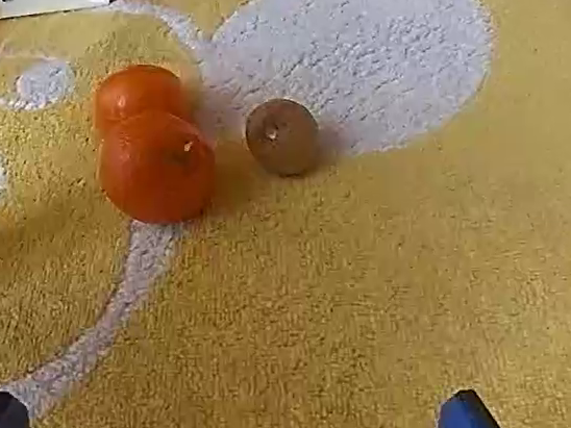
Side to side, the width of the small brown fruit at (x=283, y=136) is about 2.5 centimeters.
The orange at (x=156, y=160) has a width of 3.9 centimeters.
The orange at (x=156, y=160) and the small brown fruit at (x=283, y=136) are 4.5 centimeters apart.
